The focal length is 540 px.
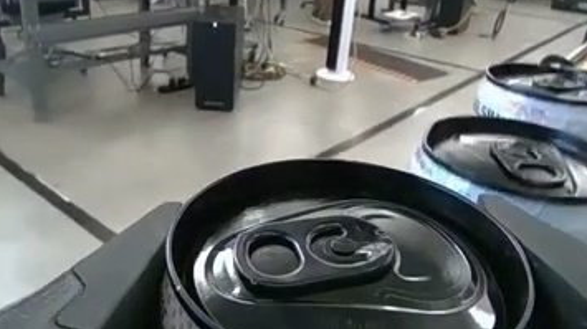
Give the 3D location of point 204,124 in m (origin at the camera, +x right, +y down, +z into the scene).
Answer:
(-0.552, -0.245, 3.257)

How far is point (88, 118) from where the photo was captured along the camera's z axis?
3.205 metres

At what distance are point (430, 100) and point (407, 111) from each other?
0.336m

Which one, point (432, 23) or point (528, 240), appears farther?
point (432, 23)

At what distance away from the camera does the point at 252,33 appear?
15.342ft

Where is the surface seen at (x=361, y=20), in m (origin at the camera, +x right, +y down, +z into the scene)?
(0.749, -1.612, 5.963)

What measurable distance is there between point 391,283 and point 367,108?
12.112 ft

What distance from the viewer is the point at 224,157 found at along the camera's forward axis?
288.2 centimetres

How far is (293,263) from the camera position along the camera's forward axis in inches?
3.32

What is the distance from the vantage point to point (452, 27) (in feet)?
18.479

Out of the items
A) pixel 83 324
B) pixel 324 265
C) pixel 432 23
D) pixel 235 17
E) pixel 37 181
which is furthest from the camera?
pixel 432 23

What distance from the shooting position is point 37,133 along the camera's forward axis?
9.685 ft

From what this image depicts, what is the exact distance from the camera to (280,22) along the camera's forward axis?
5.519m

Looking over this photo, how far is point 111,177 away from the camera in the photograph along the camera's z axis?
8.458 feet

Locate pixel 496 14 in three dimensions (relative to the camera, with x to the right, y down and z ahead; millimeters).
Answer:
(2361, -1759, 6274)

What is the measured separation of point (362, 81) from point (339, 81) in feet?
0.622

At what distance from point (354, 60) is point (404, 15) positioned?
1.227m

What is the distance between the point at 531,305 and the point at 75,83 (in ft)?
13.232

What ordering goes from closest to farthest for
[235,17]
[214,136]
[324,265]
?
[324,265], [214,136], [235,17]

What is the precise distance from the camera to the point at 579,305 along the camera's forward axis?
2.69 inches

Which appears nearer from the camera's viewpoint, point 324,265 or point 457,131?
point 324,265

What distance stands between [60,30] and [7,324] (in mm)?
3401
